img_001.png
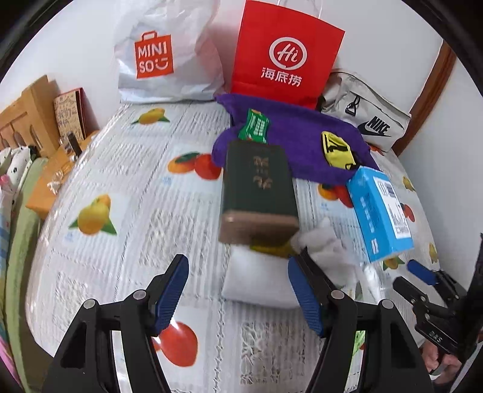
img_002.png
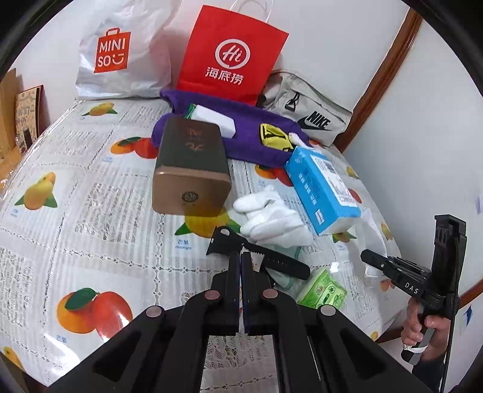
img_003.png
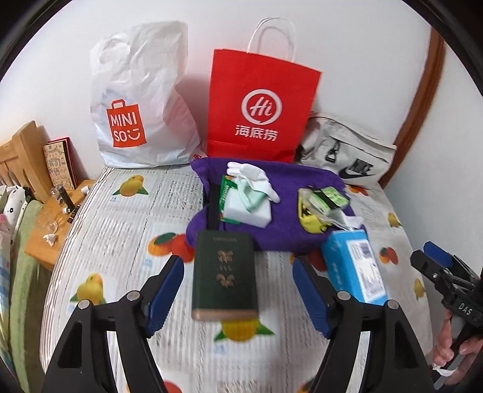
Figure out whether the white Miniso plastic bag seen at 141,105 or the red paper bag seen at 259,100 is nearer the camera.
The white Miniso plastic bag
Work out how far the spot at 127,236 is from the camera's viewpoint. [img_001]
19.6 centimeters
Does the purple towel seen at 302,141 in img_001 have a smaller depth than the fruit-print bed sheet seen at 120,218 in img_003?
Nope
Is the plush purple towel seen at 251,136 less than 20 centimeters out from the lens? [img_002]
Nope
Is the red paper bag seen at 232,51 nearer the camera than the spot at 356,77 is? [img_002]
Yep
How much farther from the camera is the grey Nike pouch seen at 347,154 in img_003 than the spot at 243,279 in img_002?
33.1 centimeters
